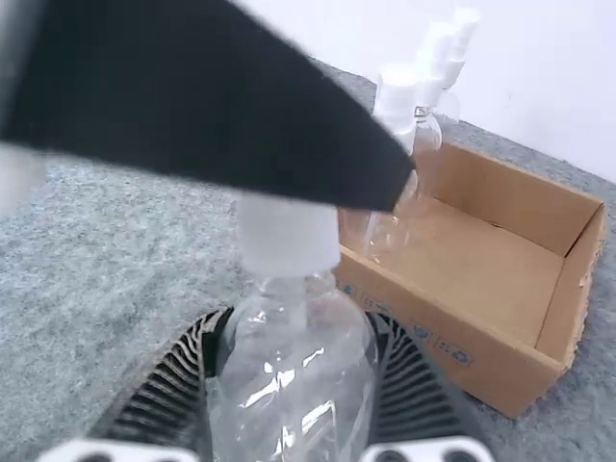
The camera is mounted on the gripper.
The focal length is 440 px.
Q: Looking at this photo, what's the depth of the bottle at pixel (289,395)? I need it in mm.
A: Close to 106 mm.
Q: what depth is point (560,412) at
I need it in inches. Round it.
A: Point (560,412) sits about 9 in away.
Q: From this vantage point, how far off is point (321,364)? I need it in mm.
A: Around 107 mm.
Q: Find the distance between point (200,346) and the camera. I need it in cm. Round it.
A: Close to 11 cm.
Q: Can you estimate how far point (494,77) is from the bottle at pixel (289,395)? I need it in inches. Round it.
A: Roughly 17 in.
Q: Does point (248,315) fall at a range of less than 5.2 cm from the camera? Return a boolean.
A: False
